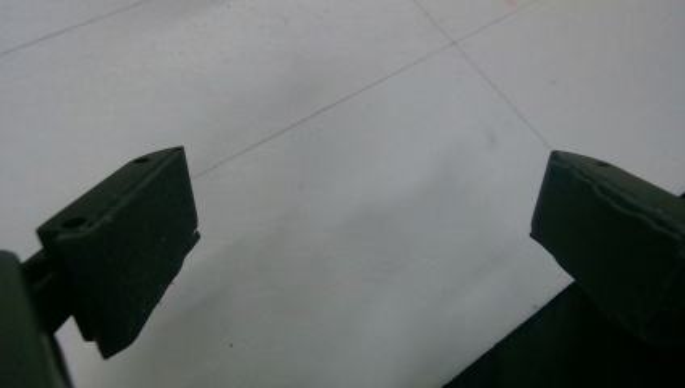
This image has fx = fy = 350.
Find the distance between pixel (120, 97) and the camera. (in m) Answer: 0.141
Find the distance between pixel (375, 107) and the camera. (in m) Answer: 0.147
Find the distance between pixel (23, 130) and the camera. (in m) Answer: 0.133
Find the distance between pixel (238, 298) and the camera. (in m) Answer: 0.116
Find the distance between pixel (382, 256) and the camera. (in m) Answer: 0.125
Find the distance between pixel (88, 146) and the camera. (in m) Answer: 0.132
